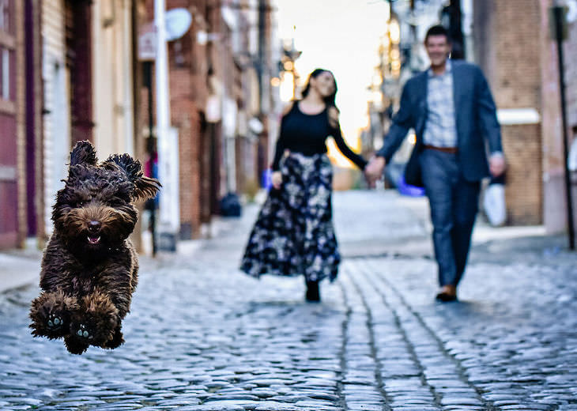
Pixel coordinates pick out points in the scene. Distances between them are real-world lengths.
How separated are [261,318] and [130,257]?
433 centimetres

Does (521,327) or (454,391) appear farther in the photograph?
(521,327)

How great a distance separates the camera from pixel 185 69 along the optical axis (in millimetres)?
24562

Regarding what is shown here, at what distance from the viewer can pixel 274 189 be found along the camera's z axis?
906 centimetres

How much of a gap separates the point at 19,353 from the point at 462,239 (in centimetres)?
385

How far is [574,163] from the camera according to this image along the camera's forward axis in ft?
57.2

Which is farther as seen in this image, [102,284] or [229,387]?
[229,387]

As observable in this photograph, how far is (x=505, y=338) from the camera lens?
6672 mm

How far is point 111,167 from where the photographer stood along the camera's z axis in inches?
142

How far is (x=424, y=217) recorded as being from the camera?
27.6 metres

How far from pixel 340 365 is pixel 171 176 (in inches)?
508

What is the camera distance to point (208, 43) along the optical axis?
29.8 metres

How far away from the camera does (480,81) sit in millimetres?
8781

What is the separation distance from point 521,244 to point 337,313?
31.1 feet

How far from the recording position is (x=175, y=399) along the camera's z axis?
15.7 ft

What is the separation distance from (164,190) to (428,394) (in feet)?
45.9

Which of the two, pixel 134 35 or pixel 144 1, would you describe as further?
pixel 144 1

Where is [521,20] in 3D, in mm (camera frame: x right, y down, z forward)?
(5004, -3967, 24562)

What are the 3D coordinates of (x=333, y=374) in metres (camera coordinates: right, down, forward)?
(0.22, 0.81, 5.49)

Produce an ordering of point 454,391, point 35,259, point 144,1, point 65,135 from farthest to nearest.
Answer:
point 144,1 → point 65,135 → point 35,259 → point 454,391

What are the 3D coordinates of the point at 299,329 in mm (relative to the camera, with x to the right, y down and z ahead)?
(74, 797, 7359)

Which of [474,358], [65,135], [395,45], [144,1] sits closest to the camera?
[474,358]

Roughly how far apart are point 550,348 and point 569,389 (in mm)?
1255
